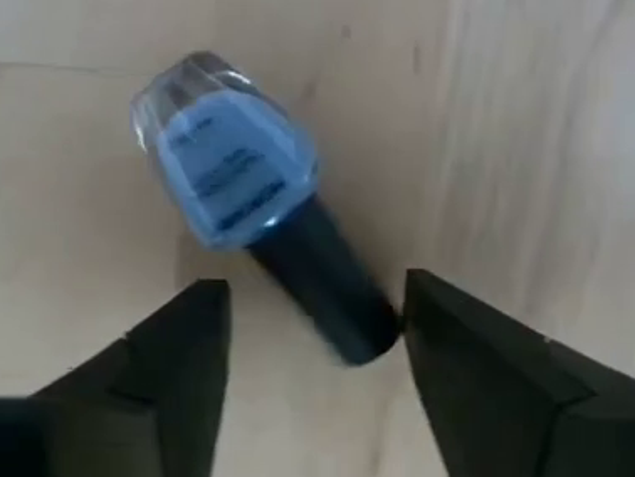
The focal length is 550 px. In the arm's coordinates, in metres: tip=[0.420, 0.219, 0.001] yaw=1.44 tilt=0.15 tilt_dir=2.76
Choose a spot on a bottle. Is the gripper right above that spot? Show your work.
Bottle: pixel (232, 153)
Spot straight below the gripper: (315, 290)
Gap right in the image: about -0.016 m
Gap up in the image: about 0.030 m
Image right, in the arm's axes = (cos(yaw), sin(yaw)) = (cos(1.44), sin(1.44)) = (0.130, 0.991)
Image up, in the arm's axes = (-sin(yaw), cos(yaw)) = (-0.991, 0.130)
Move = gap right * image right + gap up * image up = -0.016 * (0.130, 0.991) + 0.030 * (-0.991, 0.130) = (-0.032, -0.012) m
Goal = tip + move = (0.420, 0.219) + (-0.032, -0.012) = (0.388, 0.207) m
Distance to move = sqrt((-0.032)^2 + (-0.012)^2) = 0.034 m
Lined up (within 0.02 m)? 0.034 >= 0.02, so no
